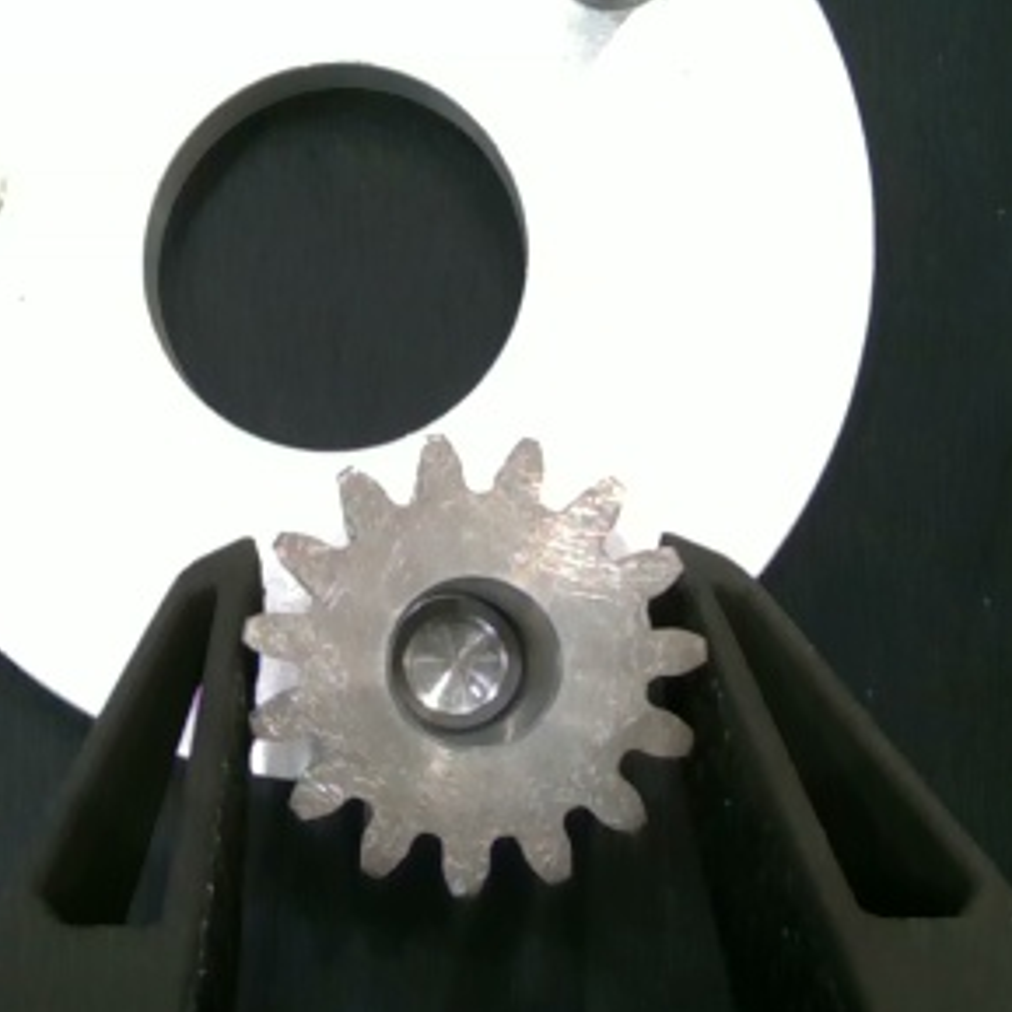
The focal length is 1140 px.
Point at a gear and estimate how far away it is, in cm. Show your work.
Location: (477, 649)
Endpoints: (302, 678), (700, 647)
Apparent size = sqrt((700 - 302)^2 + (678 - 647)^2) = 399 px
Actual size ≈ 3.5 cm
Distance = focal length * actual size / apparent size = 1140 * 3.5 / 399 = 10.0 cm
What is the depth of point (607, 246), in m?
0.146
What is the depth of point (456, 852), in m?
0.101
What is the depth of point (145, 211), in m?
0.151
